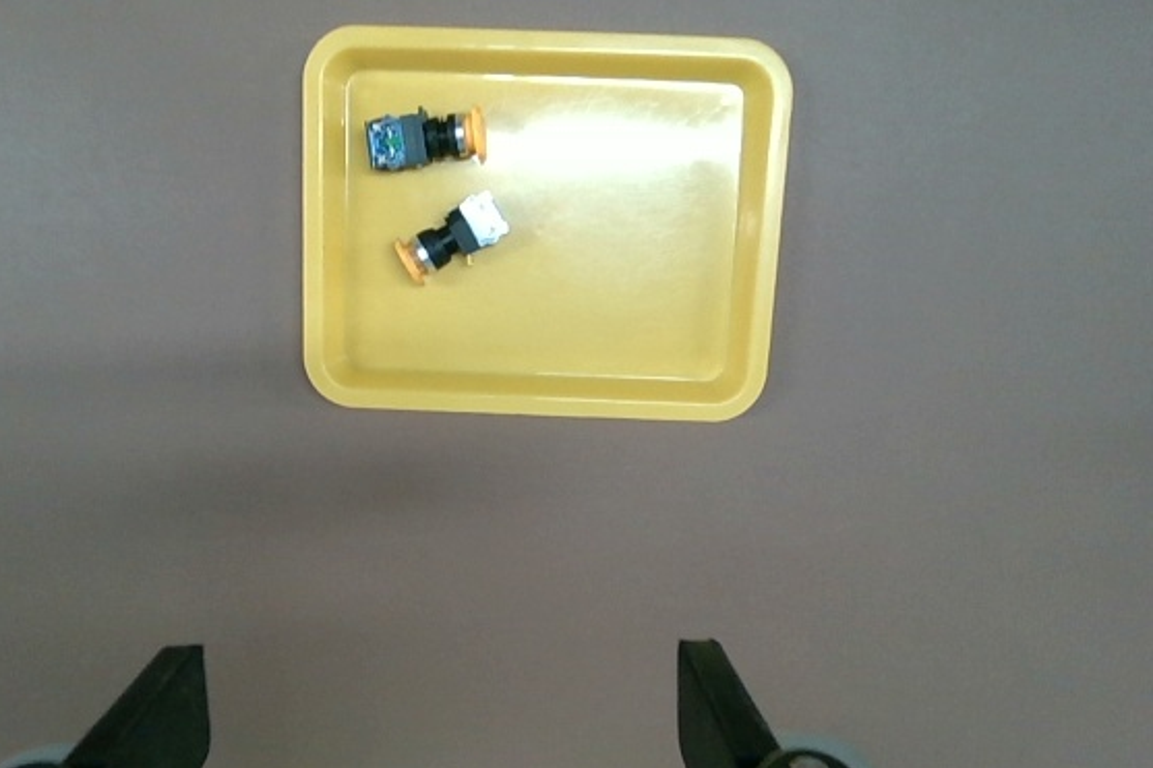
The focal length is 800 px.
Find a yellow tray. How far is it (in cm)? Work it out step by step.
Position in the image: (634, 280)
Endpoints: (302, 215), (778, 231)
Span in the image = sqrt((778 - 302)^2 + (231 - 215)^2) = 476 px
Real span: about 33.2 cm
Depth = focal length * real span / span in the image = 800 * 33.2 / 476 = 55.8 cm
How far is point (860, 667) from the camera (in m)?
0.634
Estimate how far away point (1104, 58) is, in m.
0.551
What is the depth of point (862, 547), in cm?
61.7
